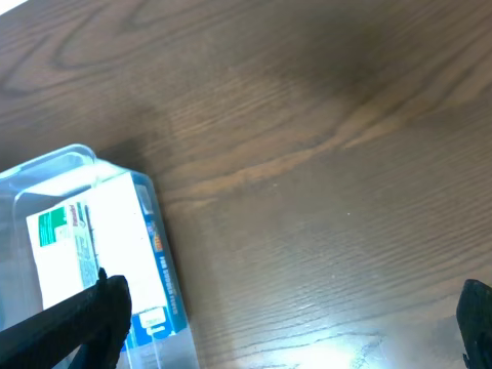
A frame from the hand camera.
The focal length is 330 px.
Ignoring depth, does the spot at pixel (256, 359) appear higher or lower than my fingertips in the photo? Lower.
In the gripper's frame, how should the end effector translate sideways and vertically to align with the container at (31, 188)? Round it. 26 cm to the left, then 7 cm down.
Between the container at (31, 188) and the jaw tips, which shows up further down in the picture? The jaw tips.
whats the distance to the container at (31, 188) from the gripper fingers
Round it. Approximately 34 cm.
